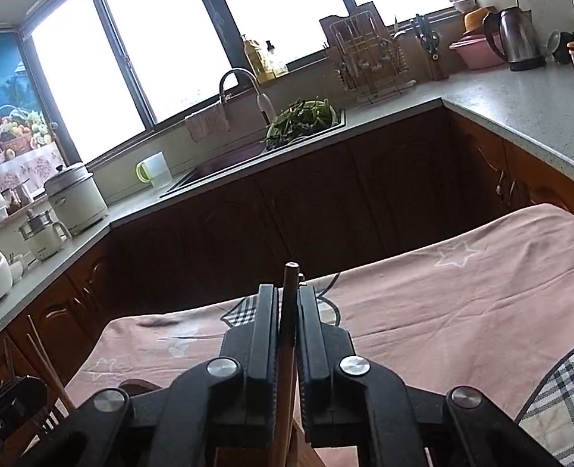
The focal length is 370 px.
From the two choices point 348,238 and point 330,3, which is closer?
point 348,238

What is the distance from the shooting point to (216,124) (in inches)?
70.29

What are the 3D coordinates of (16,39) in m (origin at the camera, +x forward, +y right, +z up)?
(1.763, -1.902, 1.301)

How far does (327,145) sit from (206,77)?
1.08 meters

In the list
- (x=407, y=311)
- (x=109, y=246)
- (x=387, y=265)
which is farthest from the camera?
(x=109, y=246)

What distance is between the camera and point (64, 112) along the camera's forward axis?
2100mm

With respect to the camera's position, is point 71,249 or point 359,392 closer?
point 359,392

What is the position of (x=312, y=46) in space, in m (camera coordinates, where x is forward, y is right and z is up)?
(1.736, 0.138, 0.973)

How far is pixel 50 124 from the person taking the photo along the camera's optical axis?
2.06m

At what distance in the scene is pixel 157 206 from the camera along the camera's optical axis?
1424 millimetres

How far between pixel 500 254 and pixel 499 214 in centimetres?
53.8

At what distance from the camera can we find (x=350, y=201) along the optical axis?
4.259 feet

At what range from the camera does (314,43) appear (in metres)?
1.73

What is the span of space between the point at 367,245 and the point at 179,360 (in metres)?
1.00

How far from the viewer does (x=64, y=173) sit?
152.4 centimetres

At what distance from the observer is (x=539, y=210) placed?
1.389 ft

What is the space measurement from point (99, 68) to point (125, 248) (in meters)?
1.27
